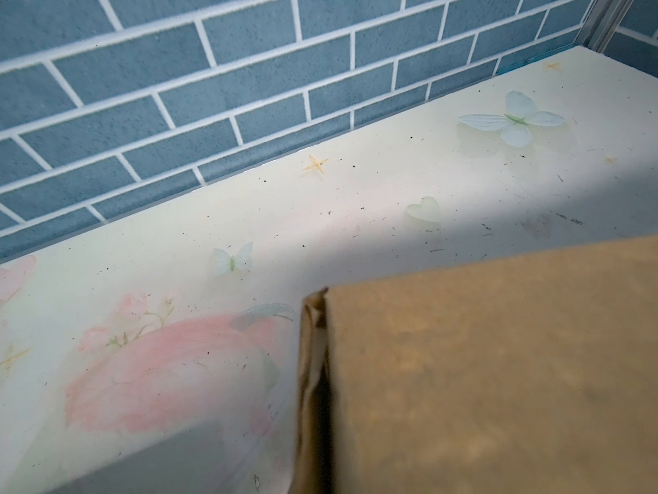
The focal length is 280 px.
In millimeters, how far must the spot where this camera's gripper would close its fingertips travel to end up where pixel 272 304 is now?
154

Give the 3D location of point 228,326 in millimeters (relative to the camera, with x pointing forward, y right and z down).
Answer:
(228, -85, 63)

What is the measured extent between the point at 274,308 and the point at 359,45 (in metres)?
0.298

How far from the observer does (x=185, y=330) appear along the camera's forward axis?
0.229 meters

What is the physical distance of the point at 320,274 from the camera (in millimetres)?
250

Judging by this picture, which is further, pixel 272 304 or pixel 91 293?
pixel 91 293

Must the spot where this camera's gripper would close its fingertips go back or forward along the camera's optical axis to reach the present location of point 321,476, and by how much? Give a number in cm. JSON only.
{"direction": "back", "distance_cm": 2.6}

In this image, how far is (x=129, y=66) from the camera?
262 millimetres

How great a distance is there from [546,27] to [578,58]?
65mm

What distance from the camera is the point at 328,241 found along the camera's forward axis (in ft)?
0.890

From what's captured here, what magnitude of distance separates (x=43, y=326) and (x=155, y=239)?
0.377 feet

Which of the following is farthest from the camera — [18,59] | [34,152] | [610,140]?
[610,140]

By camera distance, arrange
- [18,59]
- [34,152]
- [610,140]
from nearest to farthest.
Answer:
1. [18,59]
2. [34,152]
3. [610,140]

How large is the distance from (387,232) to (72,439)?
29.0 centimetres

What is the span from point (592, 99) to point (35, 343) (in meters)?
0.655

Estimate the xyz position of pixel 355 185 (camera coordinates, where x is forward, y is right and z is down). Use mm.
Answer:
(312, 29, -62)

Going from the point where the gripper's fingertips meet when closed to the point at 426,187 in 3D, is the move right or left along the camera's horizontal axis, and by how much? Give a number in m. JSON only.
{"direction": "right", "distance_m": 0.106}

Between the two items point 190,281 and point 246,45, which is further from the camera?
point 246,45

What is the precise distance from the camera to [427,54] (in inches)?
15.18

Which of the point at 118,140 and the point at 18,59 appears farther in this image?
the point at 118,140

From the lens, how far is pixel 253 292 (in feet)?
0.803

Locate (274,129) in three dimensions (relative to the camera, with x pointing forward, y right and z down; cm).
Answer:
(36.2, -7.0, -13.7)

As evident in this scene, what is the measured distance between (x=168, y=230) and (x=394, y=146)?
27.2 cm

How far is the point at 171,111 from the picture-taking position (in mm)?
300

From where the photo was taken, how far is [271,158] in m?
0.387

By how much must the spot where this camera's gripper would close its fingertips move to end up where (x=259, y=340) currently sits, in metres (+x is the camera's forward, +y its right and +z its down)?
(0.129, -0.055, 0.013)

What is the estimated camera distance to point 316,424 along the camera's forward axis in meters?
0.068
